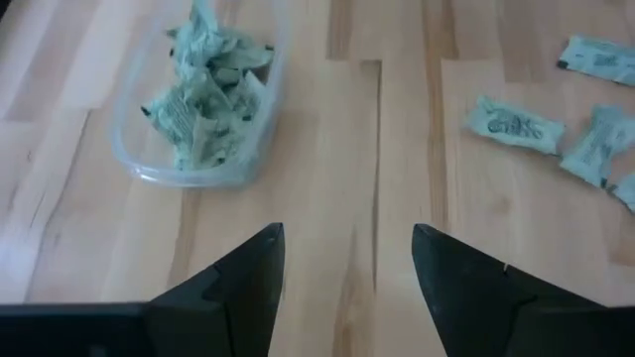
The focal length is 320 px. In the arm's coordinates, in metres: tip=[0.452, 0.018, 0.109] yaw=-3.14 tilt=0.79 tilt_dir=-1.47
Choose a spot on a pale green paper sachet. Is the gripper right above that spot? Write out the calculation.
Pale green paper sachet: pixel (499, 122)
Spot straight below the gripper: (352, 278)
Offset right in the image ≈ 0.100 m
Offset up in the image ≈ 0.095 m
Image right, in the arm's axes = (cos(yaw), sin(yaw)) = (cos(-3.14), sin(-3.14)) = (-1.000, -0.002)
Image up, in the arm's axes = (-sin(yaw), cos(yaw)) = (0.002, -1.000)
Move = offset right × image right + offset up × image up = 0.100 × (-1.000, -0.002) + 0.095 × (0.002, -1.000) = (-0.100, -0.095) m
Goal = tip + move = (0.452, 0.018) + (-0.100, -0.095) = (0.352, -0.077) m
Distance to move = √((-0.100)² + (-0.095)²) = 0.138 m
Lined up (within 0.02 m)? 0.138 ≥ 0.02, so no
